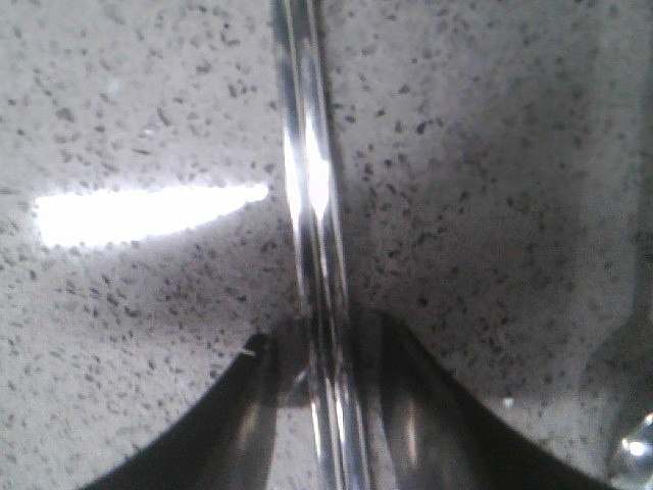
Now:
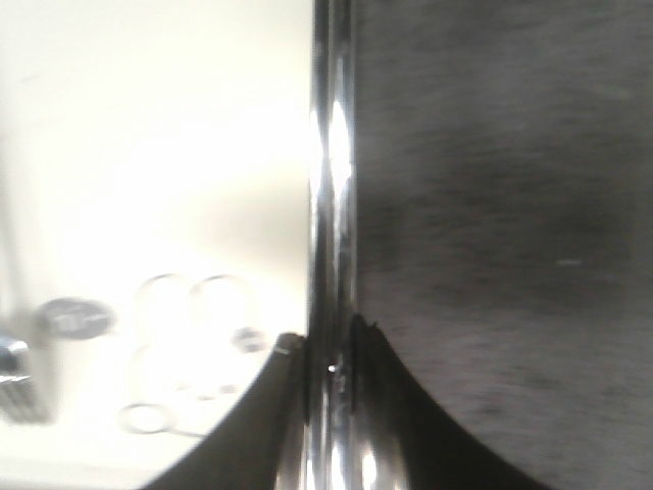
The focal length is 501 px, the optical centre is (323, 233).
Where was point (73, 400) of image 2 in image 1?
out of view
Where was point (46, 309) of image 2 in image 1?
out of view
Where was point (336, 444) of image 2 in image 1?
moved
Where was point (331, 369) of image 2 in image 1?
moved
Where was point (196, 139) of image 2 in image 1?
out of view
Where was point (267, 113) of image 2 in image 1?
out of view
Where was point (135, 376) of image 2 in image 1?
out of view
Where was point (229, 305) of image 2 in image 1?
out of view
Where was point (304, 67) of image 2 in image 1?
out of view
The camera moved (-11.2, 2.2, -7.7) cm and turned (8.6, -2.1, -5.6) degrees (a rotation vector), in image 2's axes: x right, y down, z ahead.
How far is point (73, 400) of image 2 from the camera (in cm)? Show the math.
Match in image 1: out of view, so can't triangulate
Estimated depth ≈ 21.6 cm
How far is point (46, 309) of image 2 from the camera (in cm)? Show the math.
Match in image 1: out of view, so can't triangulate
Estimated depth ≈ 21.0 cm
